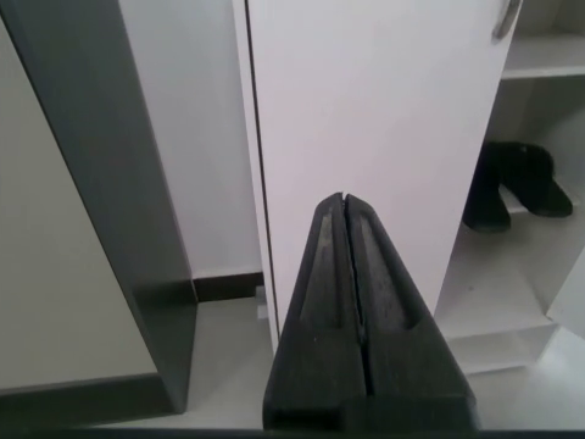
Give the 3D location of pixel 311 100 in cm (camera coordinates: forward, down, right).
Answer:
(37.0, -10.8, 1.7)

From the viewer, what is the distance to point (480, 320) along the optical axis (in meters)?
0.682

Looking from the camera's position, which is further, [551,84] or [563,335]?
[563,335]

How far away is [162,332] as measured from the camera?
626mm

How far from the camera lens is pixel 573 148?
58.7 cm

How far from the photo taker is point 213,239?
0.821 m

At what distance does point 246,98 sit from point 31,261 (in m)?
0.310

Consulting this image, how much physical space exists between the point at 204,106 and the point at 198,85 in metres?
0.034

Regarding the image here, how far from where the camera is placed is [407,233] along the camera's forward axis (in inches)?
19.44

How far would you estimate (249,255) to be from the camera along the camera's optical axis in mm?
858

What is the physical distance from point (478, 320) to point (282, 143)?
0.504 meters

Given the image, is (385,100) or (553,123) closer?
(385,100)

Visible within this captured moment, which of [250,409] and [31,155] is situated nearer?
[31,155]

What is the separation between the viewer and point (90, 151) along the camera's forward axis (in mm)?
427

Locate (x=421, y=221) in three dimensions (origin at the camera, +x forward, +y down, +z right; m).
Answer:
(0.485, 0.002, 0.156)

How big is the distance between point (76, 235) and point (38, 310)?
147mm

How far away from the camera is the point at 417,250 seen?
516 mm
